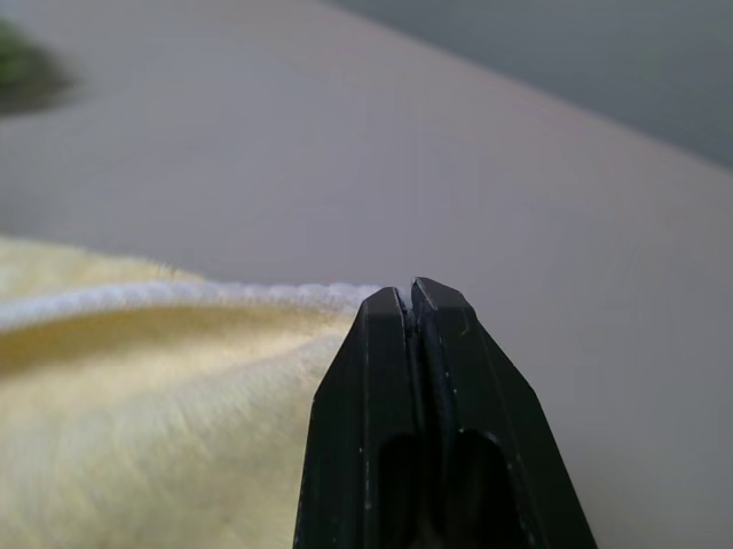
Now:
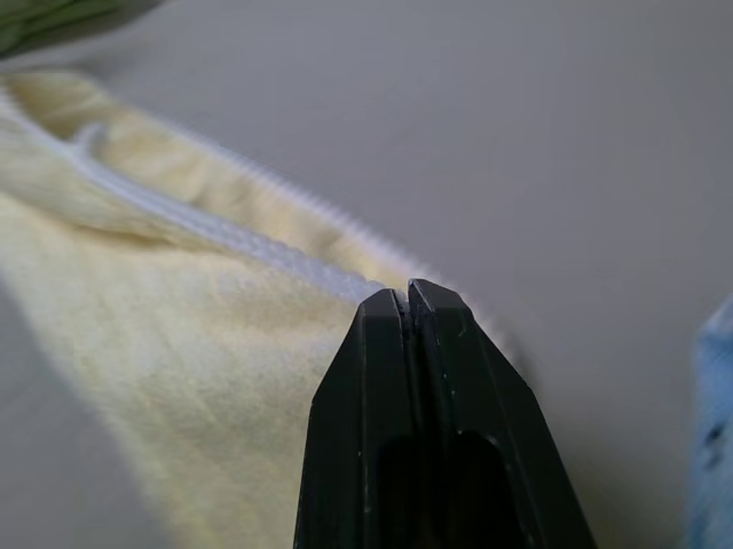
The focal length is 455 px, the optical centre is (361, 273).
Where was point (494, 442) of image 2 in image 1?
on the gripper
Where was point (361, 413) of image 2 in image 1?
on the gripper
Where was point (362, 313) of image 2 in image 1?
on the gripper
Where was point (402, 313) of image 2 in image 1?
on the gripper
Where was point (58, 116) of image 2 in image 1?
out of view
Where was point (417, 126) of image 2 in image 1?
hidden
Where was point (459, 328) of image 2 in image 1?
on the gripper
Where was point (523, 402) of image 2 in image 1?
on the gripper
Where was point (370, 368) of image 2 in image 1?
on the gripper
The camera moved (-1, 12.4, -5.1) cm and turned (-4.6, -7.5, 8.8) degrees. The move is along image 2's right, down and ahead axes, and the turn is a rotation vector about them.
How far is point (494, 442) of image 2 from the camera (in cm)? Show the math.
Match in image 1: it moves with the camera, so can't triangulate
Estimated depth ≈ 5.8 cm
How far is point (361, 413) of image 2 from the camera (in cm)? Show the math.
Match in image 1: it moves with the camera, so can't triangulate
Estimated depth ≈ 6.1 cm
